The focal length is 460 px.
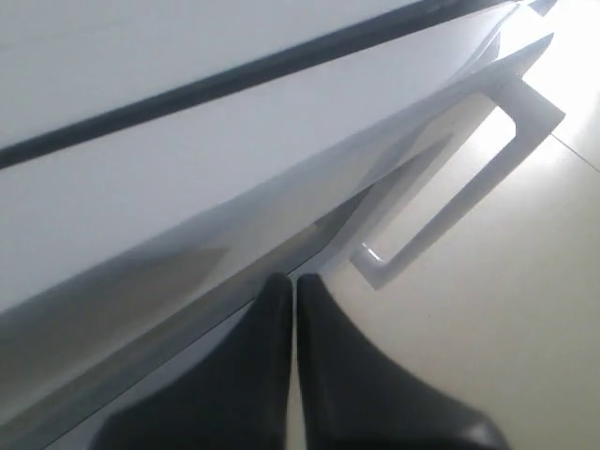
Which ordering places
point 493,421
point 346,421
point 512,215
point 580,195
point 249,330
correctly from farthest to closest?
point 580,195 > point 512,215 > point 493,421 > point 249,330 > point 346,421

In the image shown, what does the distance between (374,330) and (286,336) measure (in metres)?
0.336

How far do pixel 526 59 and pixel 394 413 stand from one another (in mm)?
227

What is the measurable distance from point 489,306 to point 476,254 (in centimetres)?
6.1

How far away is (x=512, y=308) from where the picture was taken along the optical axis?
18.49 inches

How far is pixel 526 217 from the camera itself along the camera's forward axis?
569 mm

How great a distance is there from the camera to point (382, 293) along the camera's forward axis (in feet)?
1.406

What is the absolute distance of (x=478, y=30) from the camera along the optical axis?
0.207 m

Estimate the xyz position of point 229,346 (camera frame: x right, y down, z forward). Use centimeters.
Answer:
(-1.2, 2.4, 7.9)

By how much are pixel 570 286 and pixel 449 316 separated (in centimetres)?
17.8

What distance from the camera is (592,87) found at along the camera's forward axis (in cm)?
87.8

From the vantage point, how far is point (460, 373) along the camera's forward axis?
40.5 centimetres

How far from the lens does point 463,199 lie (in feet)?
0.961

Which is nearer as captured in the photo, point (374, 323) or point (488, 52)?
point (488, 52)

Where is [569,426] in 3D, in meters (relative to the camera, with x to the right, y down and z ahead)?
(0.237, 0.194, 0.406)

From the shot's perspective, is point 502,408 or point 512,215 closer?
point 502,408

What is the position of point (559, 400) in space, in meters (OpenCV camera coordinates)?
(0.235, 0.177, 0.419)

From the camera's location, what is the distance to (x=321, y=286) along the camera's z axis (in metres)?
0.103

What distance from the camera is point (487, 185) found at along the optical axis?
278mm

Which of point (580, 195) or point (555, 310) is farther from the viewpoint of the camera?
point (580, 195)

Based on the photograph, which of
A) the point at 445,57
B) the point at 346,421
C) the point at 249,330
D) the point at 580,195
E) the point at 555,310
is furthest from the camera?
the point at 580,195

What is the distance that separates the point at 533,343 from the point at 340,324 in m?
0.441

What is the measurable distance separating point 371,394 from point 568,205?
2.136 feet
